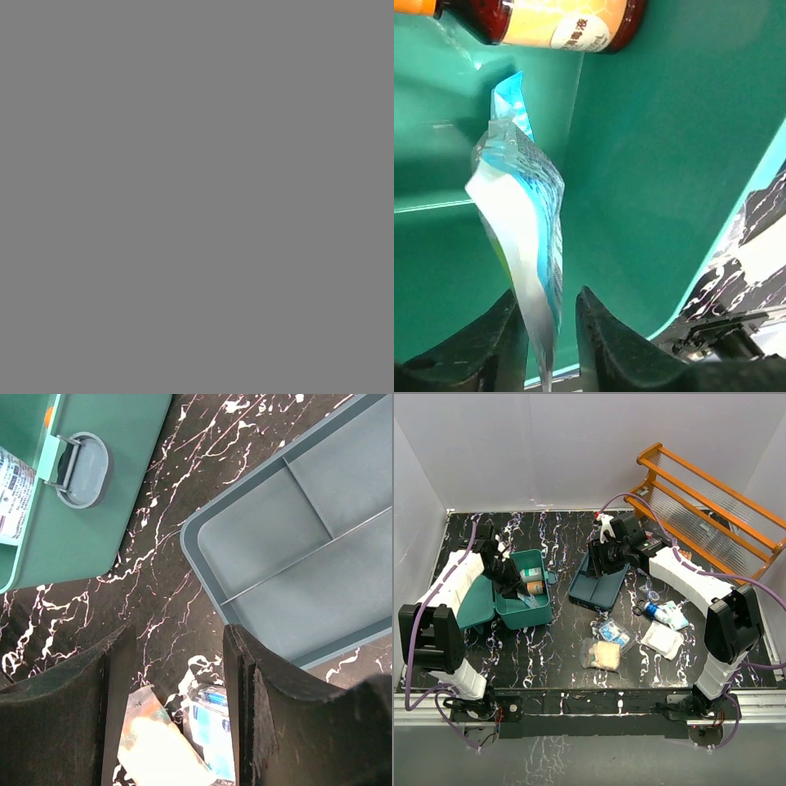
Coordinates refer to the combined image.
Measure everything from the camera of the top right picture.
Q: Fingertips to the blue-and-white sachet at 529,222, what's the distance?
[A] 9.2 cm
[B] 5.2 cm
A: [B]
